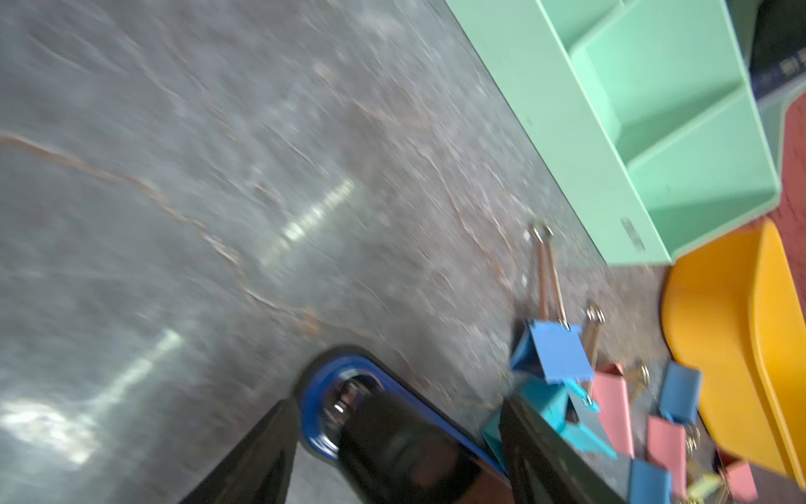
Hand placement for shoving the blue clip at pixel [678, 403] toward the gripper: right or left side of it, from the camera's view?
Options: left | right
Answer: right
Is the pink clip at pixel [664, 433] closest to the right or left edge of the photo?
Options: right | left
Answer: right
